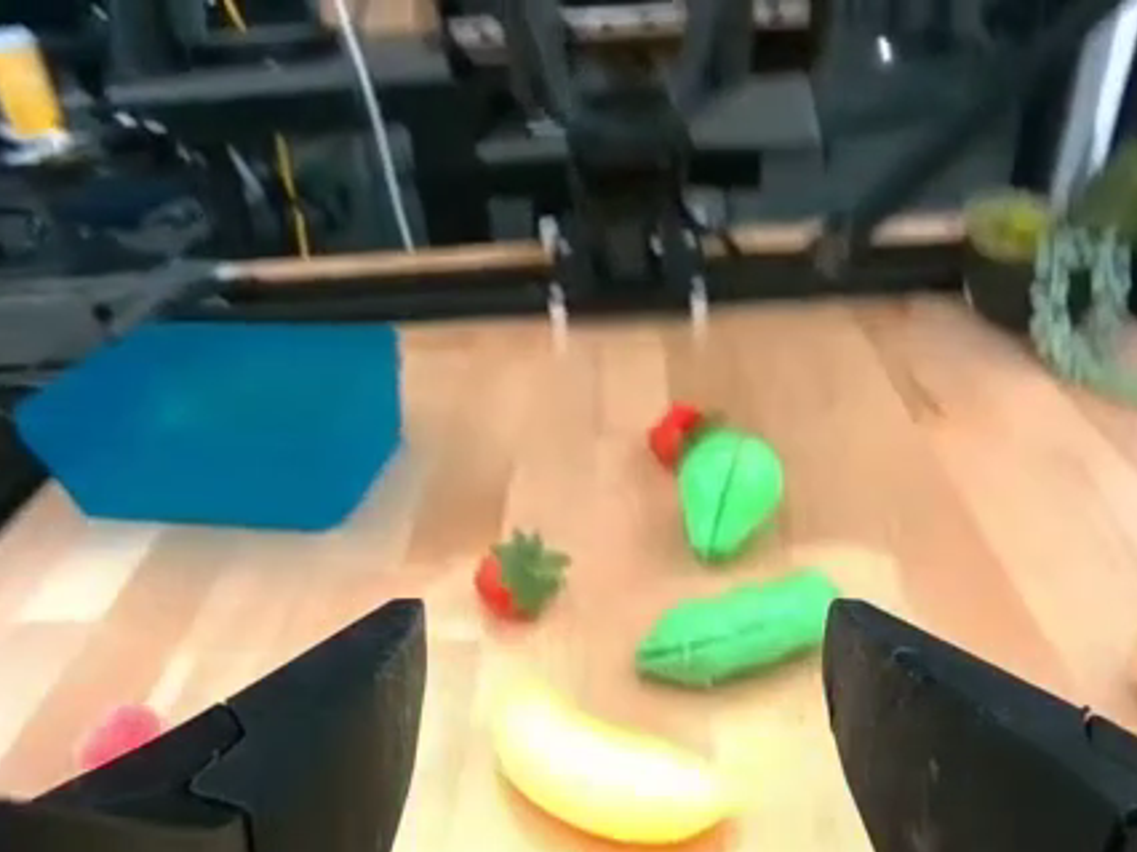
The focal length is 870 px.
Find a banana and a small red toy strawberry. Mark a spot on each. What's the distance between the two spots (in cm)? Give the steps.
Banana: at (607, 775), depth ~ 28.1 cm
Small red toy strawberry: at (519, 578), depth ~ 37.7 cm
Gap in the image plane ~ 6.4 cm
Depth gap = 37.7 - 28.1 = 9.6 cm
Total distance = sqrt(gap in the image plane**2 + depth gap**2) = sqrt(6.4**2 + 9.6**2) = 11.5 cm
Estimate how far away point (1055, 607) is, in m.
0.366
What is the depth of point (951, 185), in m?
0.617
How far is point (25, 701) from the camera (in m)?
0.370
